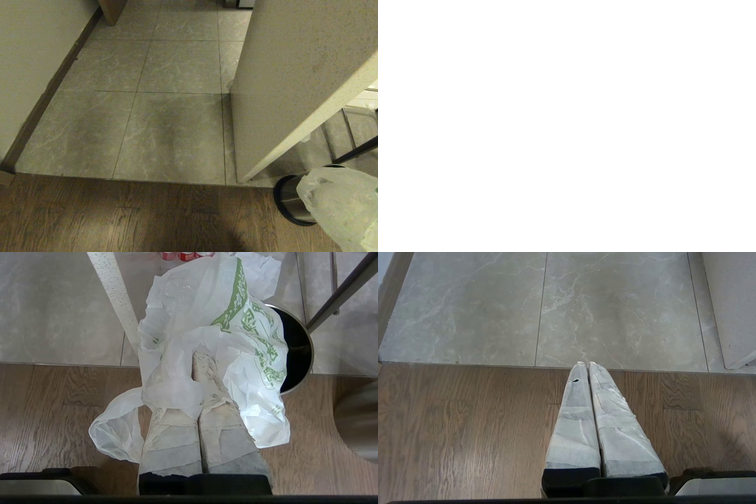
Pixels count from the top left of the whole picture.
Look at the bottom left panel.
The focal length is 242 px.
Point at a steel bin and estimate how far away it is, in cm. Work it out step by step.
Pixel: (299, 350)
Endpoints: (287, 311), (299, 384)
Size in pixels = √((299 − 287)² + (384 − 311)²) = 74 px
True size ≈ 15.5 cm
Distance = focal length × true size ÷ size in pixels = 242 × 15.5 ÷ 74 = 50.7 cm
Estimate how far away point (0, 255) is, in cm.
97.0
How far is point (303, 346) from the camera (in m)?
0.503
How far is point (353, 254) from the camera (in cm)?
89.7
